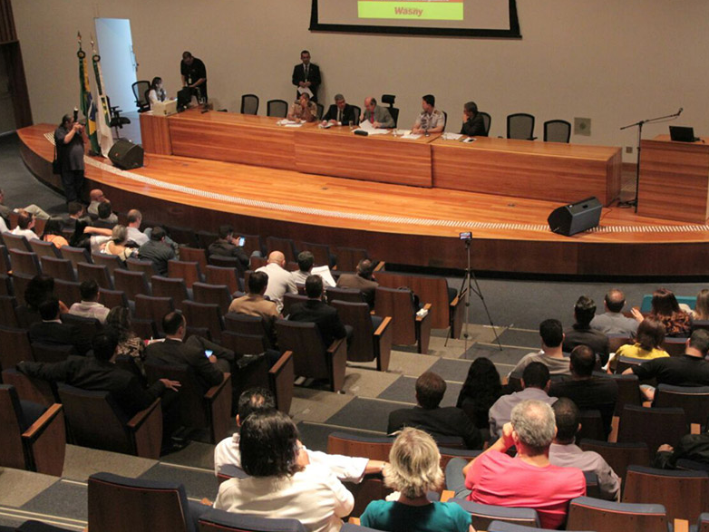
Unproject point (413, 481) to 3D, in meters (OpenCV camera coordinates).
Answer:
(0.17, 0.64, 2.43)

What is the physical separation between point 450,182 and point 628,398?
193 inches

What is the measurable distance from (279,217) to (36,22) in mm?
8128

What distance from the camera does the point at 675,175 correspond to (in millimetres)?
7351

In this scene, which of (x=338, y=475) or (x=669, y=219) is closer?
(x=338, y=475)

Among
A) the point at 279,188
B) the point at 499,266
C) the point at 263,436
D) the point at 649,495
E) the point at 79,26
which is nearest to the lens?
the point at 263,436

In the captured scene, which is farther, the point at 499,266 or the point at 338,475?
the point at 499,266

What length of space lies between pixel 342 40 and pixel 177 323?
25.7 feet

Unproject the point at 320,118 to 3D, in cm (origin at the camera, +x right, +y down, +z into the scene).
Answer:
(-48, -209, 1169)

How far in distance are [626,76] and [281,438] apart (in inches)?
325

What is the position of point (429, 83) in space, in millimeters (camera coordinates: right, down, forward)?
(987, -2404, 10907)

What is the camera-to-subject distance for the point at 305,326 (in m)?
4.86

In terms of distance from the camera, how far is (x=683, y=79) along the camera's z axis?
30.4 ft

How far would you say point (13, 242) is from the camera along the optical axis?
6979 mm

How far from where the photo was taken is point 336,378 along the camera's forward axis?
508 cm

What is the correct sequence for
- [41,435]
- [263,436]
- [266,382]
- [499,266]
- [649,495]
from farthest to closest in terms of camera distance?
[499,266]
[266,382]
[41,435]
[649,495]
[263,436]

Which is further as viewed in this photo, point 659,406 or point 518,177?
point 518,177

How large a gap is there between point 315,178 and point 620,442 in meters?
6.43

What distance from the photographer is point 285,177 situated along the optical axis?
9598 mm

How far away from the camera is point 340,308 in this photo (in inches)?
212

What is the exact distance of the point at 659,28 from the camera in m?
9.22

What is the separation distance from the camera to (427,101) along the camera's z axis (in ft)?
29.2

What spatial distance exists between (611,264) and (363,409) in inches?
133
